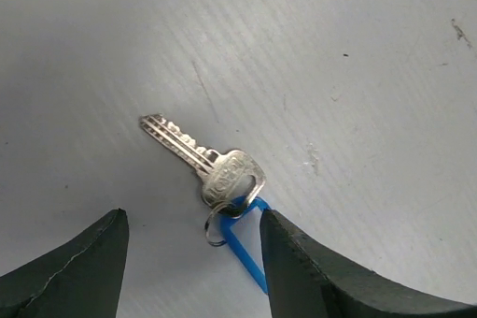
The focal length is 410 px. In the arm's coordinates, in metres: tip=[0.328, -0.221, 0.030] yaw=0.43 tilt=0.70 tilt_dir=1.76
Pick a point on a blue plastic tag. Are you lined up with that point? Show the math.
Blue plastic tag: at (238, 247)
Spot straight below the gripper: (190, 210)
Gap right in the picture ≈ 0.021 m
Gap up in the picture ≈ -0.017 m
Picture right, in the arm's axes = (cos(yaw), sin(yaw)) = (cos(0.43), sin(0.43)) = (0.909, 0.417)
Picture up, in the arm's axes = (-sin(yaw), cos(yaw)) = (-0.417, 0.909)
Move = gap right × picture right + gap up × picture up = 0.021 × (0.909, 0.417) + (-0.017) × (-0.417, 0.909) = (0.026, -0.007) m
New position = tip + move = (0.328, -0.221) + (0.026, -0.007) = (0.354, -0.228) m
Length of the move = √(0.026² + (-0.007)²) = 0.027 m
Lined up (within 0.02 m)? 0.027 ≥ 0.02, so no
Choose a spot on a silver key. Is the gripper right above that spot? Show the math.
Silver key: at (201, 156)
Spot straight below the gripper: (190, 210)
Gap right in the picture ≈ 0.004 m
Gap up in the picture ≈ 0.021 m
Picture right, in the arm's axes = (cos(yaw), sin(yaw)) = (cos(0.43), sin(0.43)) = (0.909, 0.417)
Picture up, in the arm's axes = (-sin(yaw), cos(yaw)) = (-0.417, 0.909)
Move = gap right × picture right + gap up × picture up = 0.004 × (0.909, 0.417) + 0.021 × (-0.417, 0.909) = (-0.005, 0.021) m
New position = tip + move = (0.328, -0.221) + (-0.005, 0.021) = (0.323, -0.200) m
Length of the move = √((-0.005)² + 0.021²) = 0.022 m
Lined up (within 0.02 m)? 0.022 ≥ 0.02, so no
